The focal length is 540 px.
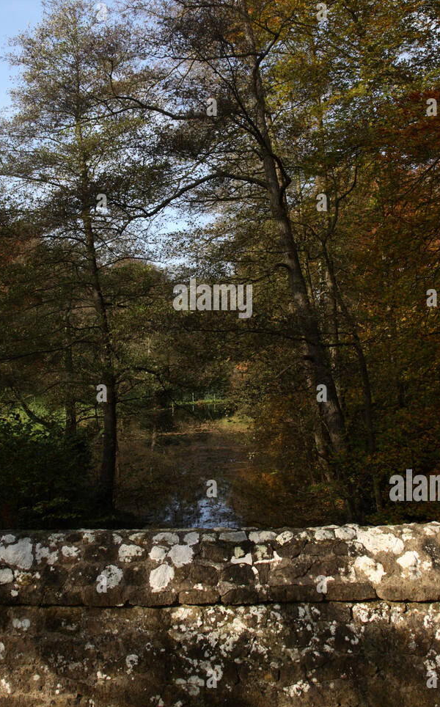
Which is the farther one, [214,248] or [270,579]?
[214,248]

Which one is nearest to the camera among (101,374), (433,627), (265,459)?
(433,627)

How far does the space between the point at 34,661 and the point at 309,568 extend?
59.0 inches

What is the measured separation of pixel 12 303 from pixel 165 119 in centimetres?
502

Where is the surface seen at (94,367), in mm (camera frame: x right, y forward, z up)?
(-2587, 11188, -273)

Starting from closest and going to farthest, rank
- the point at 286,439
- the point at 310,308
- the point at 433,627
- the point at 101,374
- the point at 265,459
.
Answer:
the point at 433,627
the point at 310,308
the point at 101,374
the point at 286,439
the point at 265,459

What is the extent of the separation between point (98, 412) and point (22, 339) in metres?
2.78

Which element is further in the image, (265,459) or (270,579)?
(265,459)

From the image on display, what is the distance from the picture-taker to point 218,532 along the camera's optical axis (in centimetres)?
299

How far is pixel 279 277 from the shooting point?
1250cm

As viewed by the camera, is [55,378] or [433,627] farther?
[55,378]

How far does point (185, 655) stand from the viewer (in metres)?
2.81

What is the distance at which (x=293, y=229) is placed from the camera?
1141 centimetres

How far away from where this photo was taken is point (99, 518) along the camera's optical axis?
10245 millimetres

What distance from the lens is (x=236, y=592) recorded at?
9.21ft

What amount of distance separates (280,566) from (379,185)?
8076 millimetres

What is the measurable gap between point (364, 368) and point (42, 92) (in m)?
9.98

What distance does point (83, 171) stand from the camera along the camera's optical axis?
464 inches

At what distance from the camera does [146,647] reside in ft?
9.27

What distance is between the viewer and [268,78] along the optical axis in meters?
11.1

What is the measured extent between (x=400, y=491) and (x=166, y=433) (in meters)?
13.0

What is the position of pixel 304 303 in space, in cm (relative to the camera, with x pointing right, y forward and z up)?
(143, 914, 84)

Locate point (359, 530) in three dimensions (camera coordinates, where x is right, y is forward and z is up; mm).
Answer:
(747, 2950, -945)
